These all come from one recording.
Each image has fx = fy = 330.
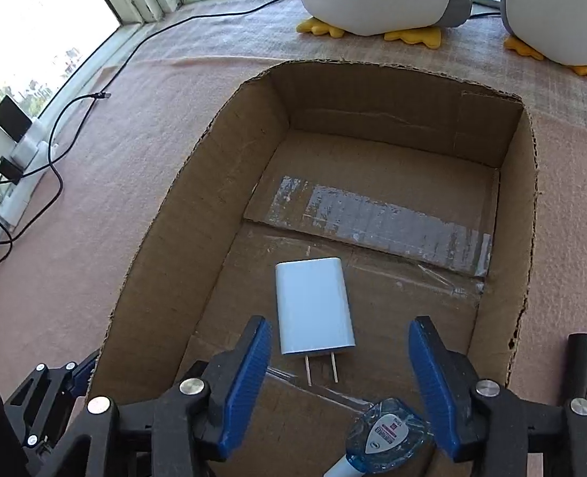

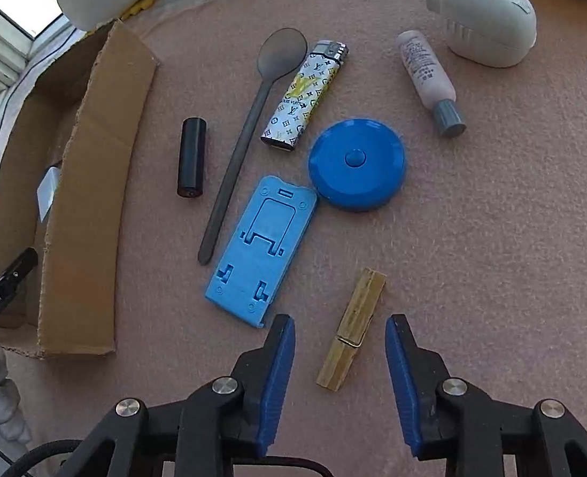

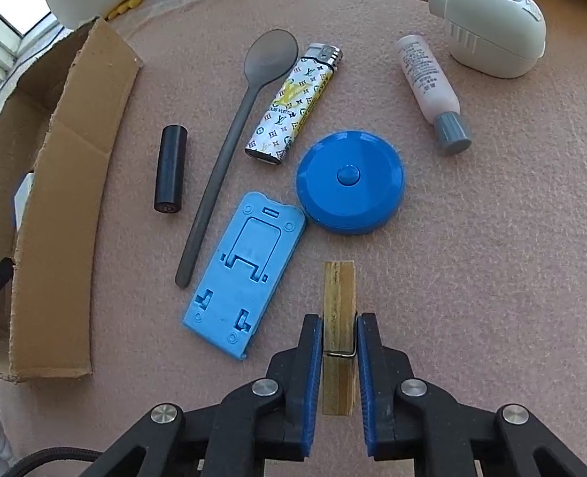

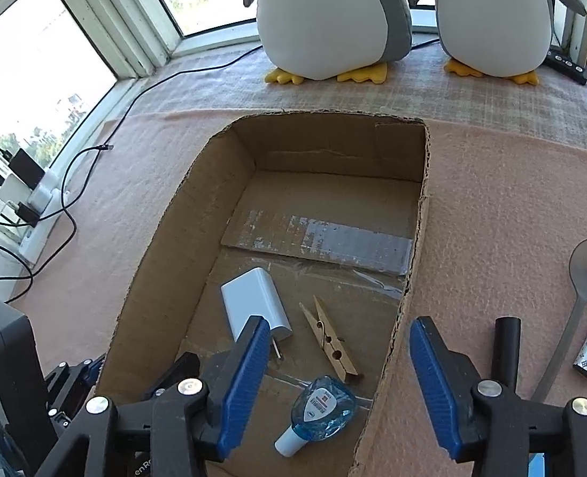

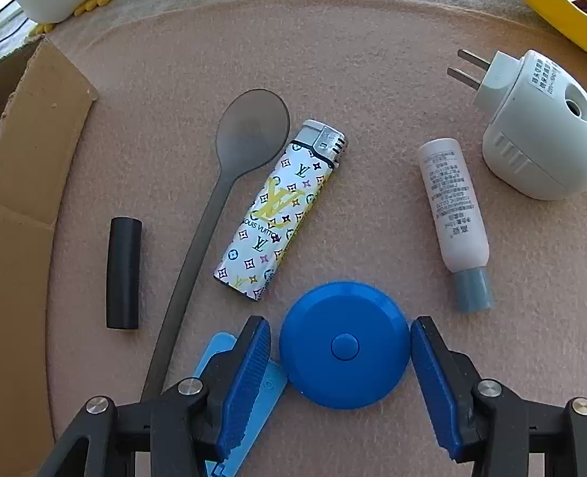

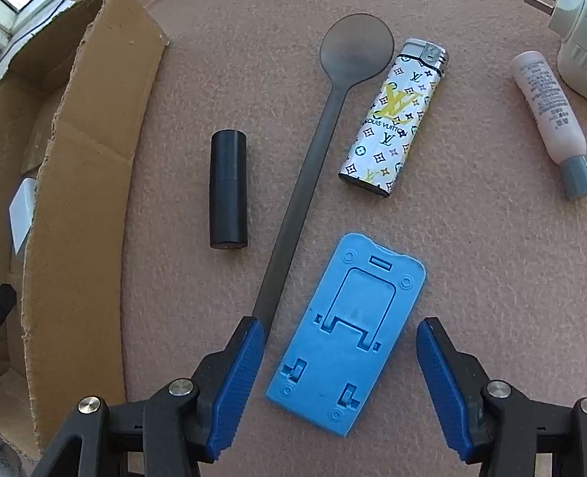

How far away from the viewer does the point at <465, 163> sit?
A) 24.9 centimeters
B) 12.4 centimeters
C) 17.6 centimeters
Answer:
B) 12.4 centimeters
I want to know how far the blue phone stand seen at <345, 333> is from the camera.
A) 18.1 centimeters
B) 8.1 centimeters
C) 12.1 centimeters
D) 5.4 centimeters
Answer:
C) 12.1 centimeters
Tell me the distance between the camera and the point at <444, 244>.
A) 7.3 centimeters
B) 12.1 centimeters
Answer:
B) 12.1 centimeters
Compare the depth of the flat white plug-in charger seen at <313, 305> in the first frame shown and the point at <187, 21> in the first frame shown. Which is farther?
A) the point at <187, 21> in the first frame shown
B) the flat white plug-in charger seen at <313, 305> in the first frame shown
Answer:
A) the point at <187, 21> in the first frame shown
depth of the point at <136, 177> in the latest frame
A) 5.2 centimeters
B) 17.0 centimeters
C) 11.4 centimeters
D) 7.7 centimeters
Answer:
B) 17.0 centimeters
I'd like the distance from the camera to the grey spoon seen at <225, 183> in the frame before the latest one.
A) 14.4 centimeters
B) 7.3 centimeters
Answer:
A) 14.4 centimeters
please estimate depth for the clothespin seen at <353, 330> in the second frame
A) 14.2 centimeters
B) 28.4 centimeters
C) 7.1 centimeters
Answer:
A) 14.2 centimeters
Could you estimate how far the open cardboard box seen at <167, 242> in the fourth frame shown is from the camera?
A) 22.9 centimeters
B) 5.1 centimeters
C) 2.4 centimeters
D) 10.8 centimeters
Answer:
A) 22.9 centimeters
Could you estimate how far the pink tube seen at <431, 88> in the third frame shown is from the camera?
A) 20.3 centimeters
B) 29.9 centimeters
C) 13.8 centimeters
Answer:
C) 13.8 centimeters
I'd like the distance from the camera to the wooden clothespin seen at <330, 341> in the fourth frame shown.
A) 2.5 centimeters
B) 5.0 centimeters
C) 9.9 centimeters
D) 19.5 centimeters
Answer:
D) 19.5 centimeters
